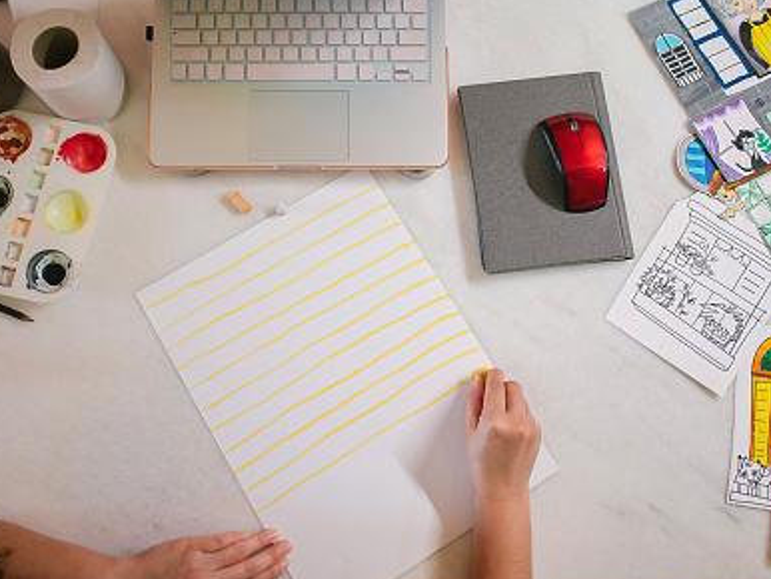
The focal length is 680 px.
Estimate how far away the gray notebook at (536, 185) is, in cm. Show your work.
Opposite edges: (531, 77), (556, 266)
True span ≈ 22.4 cm
Apparent span = √((556 − 531)² + (266 − 77)²) = 191 px
Depth = focal length × true span / apparent span = 680 × 22.4 / 191 = 79.7 cm
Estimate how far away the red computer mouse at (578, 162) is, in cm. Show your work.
Opposite edges: (566, 113), (597, 209)
True span ≈ 11.4 cm
Apparent span = √((597 − 566)² + (209 − 113)²) = 101 px
Depth = focal length × true span / apparent span = 680 × 11.4 / 101 = 76.8 cm
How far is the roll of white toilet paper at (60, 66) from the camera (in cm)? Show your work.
Opposite edges: (12, 66), (123, 66)
True span ≈ 12.1 cm
Apparent span = 123 − 12 = 111 px
Depth = focal length × true span / apparent span = 680 × 12.1 / 111 = 74.1 cm
